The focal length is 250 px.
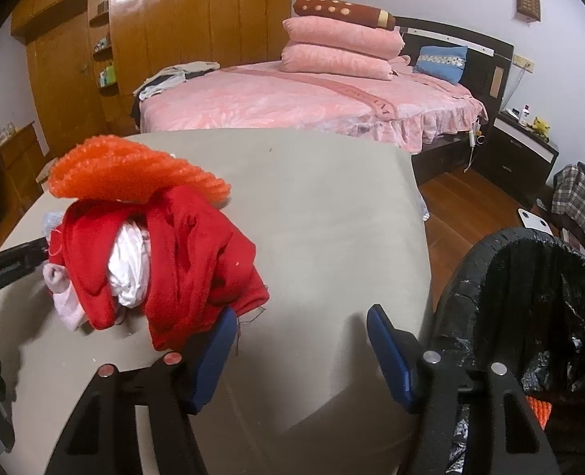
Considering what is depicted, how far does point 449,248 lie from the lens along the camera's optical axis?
0.84 m

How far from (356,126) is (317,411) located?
730 mm

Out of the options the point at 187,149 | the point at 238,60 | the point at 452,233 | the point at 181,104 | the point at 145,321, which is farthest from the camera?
the point at 238,60

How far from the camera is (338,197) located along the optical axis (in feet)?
0.70

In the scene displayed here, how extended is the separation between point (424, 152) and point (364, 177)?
0.89m

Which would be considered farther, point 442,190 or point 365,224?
point 442,190

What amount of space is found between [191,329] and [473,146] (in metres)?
1.63

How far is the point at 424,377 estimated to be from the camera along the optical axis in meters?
0.06

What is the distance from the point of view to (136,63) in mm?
1824

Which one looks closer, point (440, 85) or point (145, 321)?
point (145, 321)

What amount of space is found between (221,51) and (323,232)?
3.28 m

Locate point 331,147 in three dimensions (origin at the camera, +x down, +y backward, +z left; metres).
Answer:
(-0.112, -0.290, -0.048)

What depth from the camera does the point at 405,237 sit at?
0.18 m

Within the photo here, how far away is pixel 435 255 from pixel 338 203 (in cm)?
79.6

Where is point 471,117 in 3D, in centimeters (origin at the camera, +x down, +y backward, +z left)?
(-73.6, -105.8, -105.9)

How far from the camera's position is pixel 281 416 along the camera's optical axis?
0.10 m

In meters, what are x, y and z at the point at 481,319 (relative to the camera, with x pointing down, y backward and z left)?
(0.046, -0.104, -0.107)

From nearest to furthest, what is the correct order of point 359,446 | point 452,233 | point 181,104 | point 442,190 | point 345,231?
point 359,446, point 345,231, point 181,104, point 452,233, point 442,190

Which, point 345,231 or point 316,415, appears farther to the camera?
point 345,231

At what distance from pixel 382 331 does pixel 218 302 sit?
86mm

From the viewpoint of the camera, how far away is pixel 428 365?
63 mm

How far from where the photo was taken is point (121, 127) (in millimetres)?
2250

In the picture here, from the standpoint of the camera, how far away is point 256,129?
338mm
